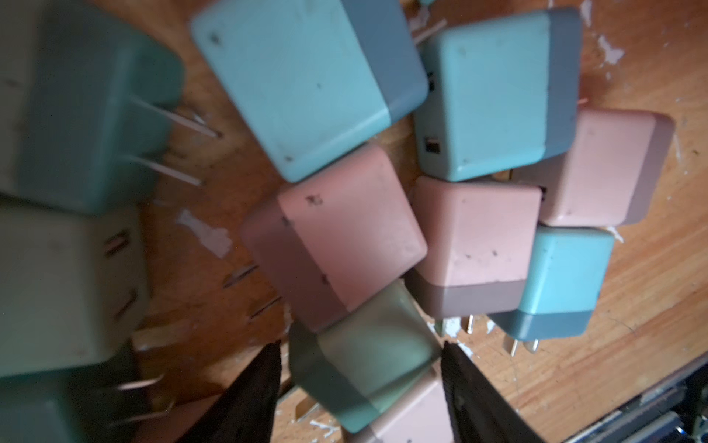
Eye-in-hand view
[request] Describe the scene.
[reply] Several small two-tone plugs in pink, light blue and green lie piled on a worn wooden surface. Two dark gripper fingers reach in from the bottom edge, around a green one. The larger green ones on the left are blurry.
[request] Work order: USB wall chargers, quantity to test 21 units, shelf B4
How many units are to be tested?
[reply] 21 units
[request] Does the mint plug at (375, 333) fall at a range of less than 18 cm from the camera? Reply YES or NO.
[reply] YES
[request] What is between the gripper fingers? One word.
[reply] Plug
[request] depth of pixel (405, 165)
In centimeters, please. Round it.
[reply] About 10 cm from the camera.
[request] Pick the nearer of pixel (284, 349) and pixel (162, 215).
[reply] Closer: pixel (162, 215)
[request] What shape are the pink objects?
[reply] They are boxy, with rounded corners and edges.
